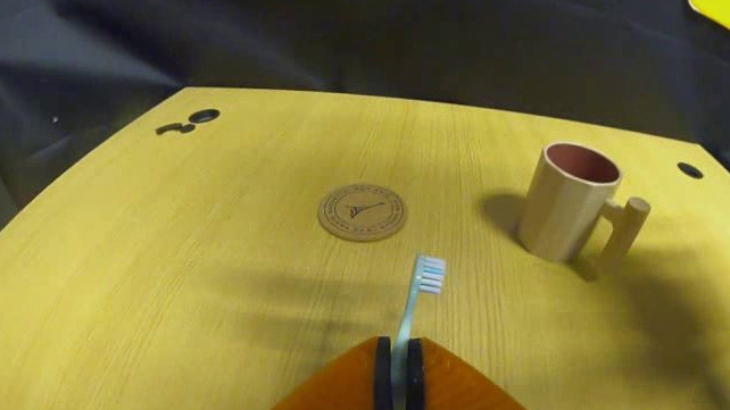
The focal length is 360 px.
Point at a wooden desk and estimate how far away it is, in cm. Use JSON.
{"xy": [154, 290], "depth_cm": 25.3}
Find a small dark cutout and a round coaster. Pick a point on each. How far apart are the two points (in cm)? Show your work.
Small dark cutout: at (208, 116), depth ≈ 53.3 cm
Round coaster: at (362, 211), depth ≈ 37.6 cm
Gap across the image ≈ 32.3 cm
Depth gap = 53.3 − 37.6 = 15.7 cm
Straight-line distance = √(gap across the image² + depth gap²) = √(32.3² + 15.7²) = 35.9 cm
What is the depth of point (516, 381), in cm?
22.6
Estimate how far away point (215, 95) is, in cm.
60.3
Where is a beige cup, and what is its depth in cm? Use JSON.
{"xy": [566, 202], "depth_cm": 29.5}
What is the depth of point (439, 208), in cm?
39.6
